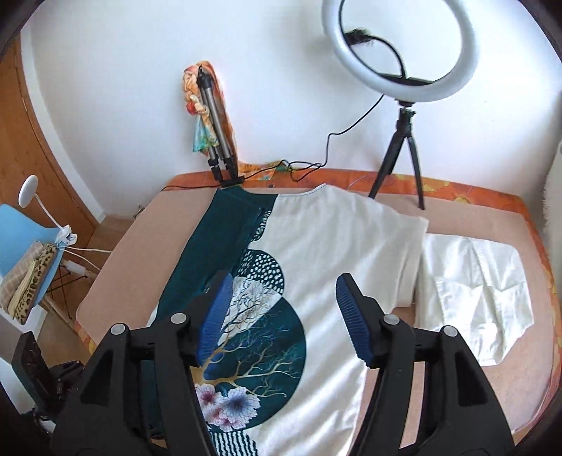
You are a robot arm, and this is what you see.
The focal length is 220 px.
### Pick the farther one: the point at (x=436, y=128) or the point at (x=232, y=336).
the point at (x=436, y=128)

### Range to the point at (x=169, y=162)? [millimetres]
708 millimeters

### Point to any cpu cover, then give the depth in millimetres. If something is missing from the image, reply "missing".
missing

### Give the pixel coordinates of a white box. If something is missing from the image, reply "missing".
missing

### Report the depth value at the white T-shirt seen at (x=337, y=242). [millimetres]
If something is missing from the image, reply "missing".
376 millimeters

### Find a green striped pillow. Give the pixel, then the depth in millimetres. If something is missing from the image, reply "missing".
missing

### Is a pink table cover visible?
yes

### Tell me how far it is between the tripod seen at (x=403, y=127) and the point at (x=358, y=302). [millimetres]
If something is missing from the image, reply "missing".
363 millimeters

